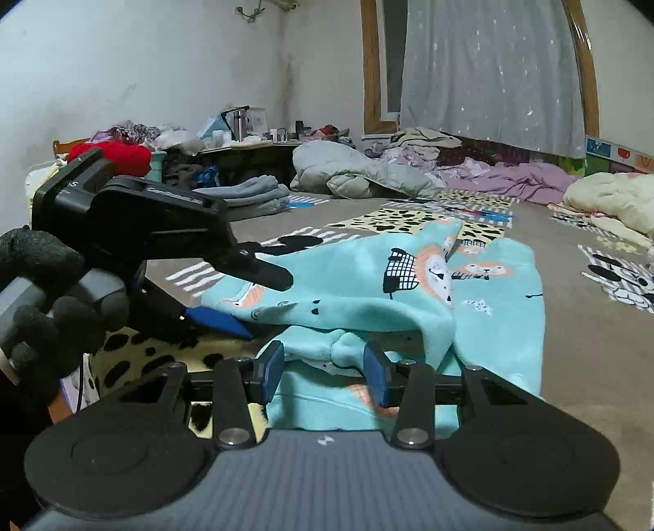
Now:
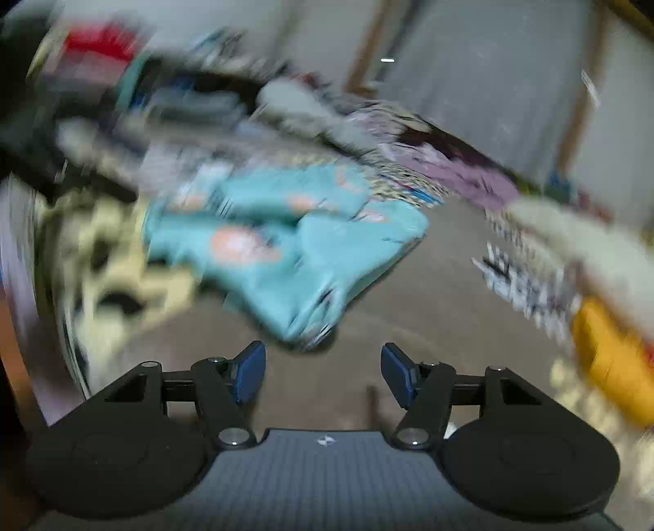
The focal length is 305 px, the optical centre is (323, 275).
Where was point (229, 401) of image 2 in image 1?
on the gripper
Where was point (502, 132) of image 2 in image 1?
[529, 119]
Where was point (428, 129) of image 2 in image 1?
[459, 142]
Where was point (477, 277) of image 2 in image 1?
[598, 292]
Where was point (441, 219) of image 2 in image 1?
[529, 238]
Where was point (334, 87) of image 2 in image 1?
[354, 132]
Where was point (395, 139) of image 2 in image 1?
[436, 164]
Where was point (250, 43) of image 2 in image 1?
[257, 113]
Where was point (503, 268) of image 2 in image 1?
[607, 268]
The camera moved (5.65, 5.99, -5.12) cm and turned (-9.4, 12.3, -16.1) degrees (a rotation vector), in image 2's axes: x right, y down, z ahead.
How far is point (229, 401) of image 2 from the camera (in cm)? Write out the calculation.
In image 1: it moves with the camera, so can't triangulate
Depth ≈ 6.9 cm
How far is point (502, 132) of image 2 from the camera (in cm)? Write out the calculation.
In image 1: (529, 119)
Lens distortion: too large to triangulate
Depth ≈ 135.0 cm
